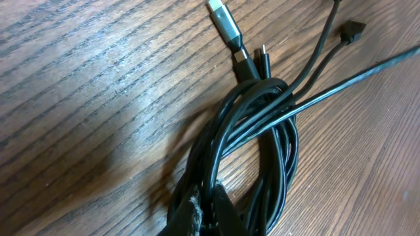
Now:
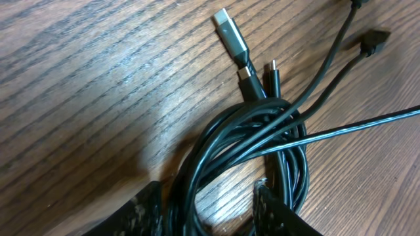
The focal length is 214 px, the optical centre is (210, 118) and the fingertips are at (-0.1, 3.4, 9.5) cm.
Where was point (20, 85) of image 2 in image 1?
[15, 62]
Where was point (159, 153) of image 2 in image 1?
[156, 132]
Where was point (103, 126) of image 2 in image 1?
[101, 106]
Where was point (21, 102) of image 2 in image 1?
[16, 79]
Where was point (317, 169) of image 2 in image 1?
[301, 150]
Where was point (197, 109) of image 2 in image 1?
[191, 91]
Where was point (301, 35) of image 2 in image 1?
[286, 23]
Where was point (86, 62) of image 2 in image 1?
[83, 41]
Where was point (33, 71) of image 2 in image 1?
[28, 47]
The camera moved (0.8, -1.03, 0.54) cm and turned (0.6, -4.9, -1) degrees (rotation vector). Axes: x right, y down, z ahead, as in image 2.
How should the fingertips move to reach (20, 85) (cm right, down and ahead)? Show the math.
Match in image 1: (15, 62)
Lens distortion: small
Without the rotation = (15, 62) rotated by (-0.6, 4.9, 1) degrees = (47, 65)
Parallax in x = 47 − 20 = 27 px
Pixels from centre = 47 − 210 = -163 px
Depth = (focal length × move right − pixels from centre × move ahead) / parallax = (214 × 0.8 − (-163) × 0.54) / 27 = (171.2 − (-88.02)) / 27 = 259.22 / 27 = 9.6 cm
Right of the camera = (x − centre x) × depth / focal length = (20 − 210) × 9.6 / 214 = -8.5 cm
Down from the camera = (y − centre y) × depth / focal length = (85 − 118) × 9.6 / 214 = -1.5 cm
From the fingertips = (right, down, depth) − fingertips = (-8.5, -1.5, 9.6) − (-0.1, 3.4, 9.5) = (-8.4, -4.9, 0.1) cm
Between the fingers? no
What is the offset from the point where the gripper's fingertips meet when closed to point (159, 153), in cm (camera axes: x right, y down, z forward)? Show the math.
Match in image 1: (156, 132)
Lens distortion: small
Without the rotation = (156, 132) rotated by (-0.6, 4.9, 1) degrees = (175, 133)
Parallax in y = 133 − 153 = -20 px
Pixels from centre = 133 − 118 = 15 px
Depth = (focal length × move down − pixels from centre × move ahead) / parallax = (214 × (-1.03) − 15 × 0.54) / (-20) = (-220.42 − 8.1) / (-20) = -228.52 / (-20) = 11.4 cm
Right of the camera = (x − centre x) × depth / focal length = (159 − 210) × 11.4 / 214 = -2.7 cm
Down from the camera = (y − centre y) × depth / focal length = (153 − 118) × 11.4 / 214 = 1.9 cm
From the fingertips = (right, down, depth) − fingertips = (-2.7, 1.9, 11.4) − (-0.1, 3.4, 9.5) = (-2.6, -1.5, 1.9) cm
Between the fingers? no
